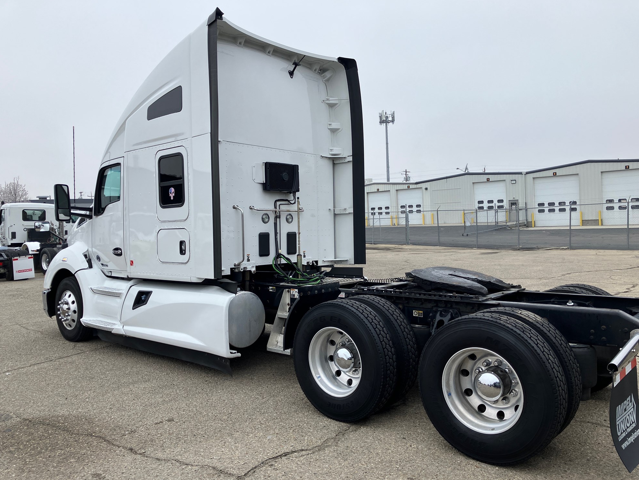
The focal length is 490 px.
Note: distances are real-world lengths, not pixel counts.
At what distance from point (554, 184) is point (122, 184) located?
1533 inches

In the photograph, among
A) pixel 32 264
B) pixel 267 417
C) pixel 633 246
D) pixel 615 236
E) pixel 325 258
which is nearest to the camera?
pixel 267 417

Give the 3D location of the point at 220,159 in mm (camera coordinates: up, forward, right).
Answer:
(830, 5054, -1021)

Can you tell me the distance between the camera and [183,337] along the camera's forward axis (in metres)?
5.13

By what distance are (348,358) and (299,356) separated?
1.55 feet

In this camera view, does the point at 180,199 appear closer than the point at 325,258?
Yes

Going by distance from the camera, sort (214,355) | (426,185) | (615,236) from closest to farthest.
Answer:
(214,355) < (615,236) < (426,185)

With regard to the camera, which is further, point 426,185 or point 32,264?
point 426,185

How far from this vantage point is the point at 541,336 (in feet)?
10.2

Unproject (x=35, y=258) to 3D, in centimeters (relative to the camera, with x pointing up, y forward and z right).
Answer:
(-67, 1778, -1030)

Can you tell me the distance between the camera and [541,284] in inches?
423

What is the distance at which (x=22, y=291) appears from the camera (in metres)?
12.9

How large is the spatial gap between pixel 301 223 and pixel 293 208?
232mm

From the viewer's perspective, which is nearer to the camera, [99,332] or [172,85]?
[172,85]

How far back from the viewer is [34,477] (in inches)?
125

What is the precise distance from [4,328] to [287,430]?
6440 mm

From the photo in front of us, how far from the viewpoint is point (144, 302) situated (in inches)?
223

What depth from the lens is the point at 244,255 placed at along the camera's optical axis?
5.23 meters

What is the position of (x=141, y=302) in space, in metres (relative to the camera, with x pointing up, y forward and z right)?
(-0.73, 5.72, -2.07)

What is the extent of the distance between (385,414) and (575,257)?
48.2 feet

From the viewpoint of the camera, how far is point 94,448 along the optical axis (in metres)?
3.59

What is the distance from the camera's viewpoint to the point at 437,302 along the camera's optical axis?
157 inches

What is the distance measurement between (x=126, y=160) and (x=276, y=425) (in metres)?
3.79
